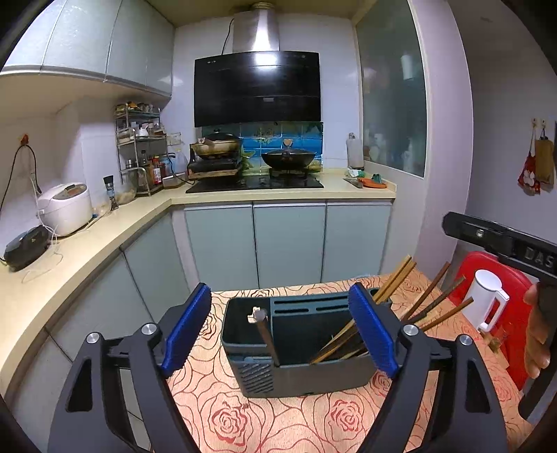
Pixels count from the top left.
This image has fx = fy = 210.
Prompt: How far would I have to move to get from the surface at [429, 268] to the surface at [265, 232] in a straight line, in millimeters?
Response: Approximately 895 mm

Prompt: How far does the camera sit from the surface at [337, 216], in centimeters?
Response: Approximately 107.5 cm

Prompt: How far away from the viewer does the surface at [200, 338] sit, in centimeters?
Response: Approximately 38.0 cm

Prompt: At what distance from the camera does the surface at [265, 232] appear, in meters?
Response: Approximately 1.104 m

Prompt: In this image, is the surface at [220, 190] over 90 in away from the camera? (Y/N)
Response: N

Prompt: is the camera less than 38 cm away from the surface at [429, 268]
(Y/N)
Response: N

